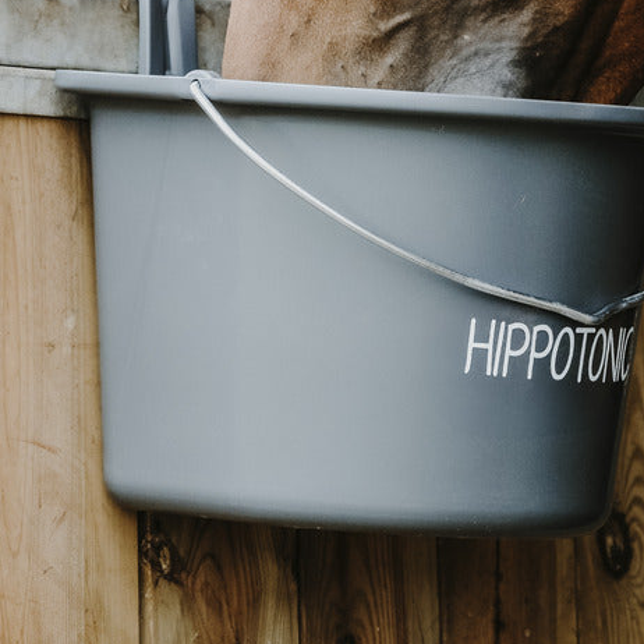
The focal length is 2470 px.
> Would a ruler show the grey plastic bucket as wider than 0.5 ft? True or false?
True.
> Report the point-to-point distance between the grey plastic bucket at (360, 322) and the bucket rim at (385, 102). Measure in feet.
Approx. 0.4 ft.
